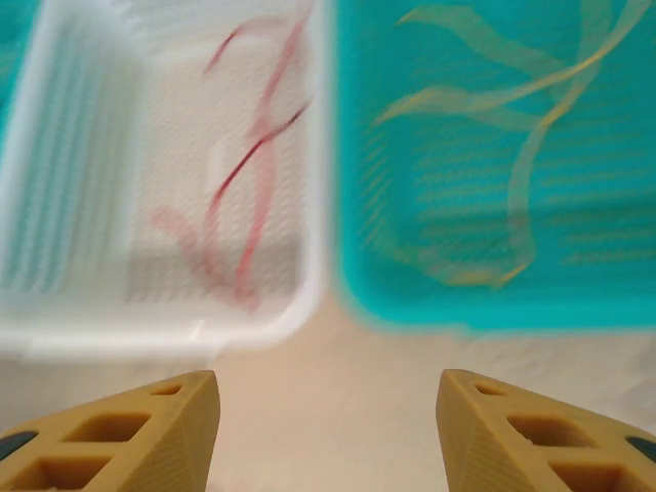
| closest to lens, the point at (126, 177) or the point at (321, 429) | The point at (321, 429) |
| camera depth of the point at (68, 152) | 35.8 cm |
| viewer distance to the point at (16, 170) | 32.1 cm |
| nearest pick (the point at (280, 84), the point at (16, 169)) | The point at (16, 169) |
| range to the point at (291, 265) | 34.0 cm |
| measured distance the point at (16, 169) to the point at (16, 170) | 0.1 cm |
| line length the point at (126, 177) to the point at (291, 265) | 20.0 cm |
